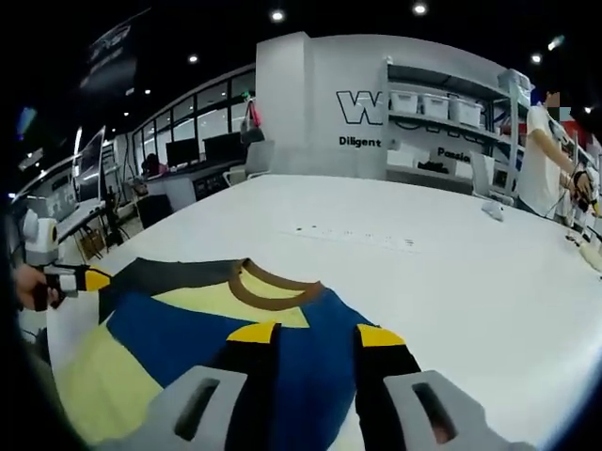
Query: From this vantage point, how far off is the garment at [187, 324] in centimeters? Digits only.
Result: 18.6
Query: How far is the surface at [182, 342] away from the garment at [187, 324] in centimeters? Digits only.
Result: 2.8
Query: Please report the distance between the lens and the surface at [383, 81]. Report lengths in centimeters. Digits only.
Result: 136.7
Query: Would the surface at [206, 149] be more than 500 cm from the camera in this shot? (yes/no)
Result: No.
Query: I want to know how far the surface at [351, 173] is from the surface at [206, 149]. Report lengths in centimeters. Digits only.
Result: 328.2
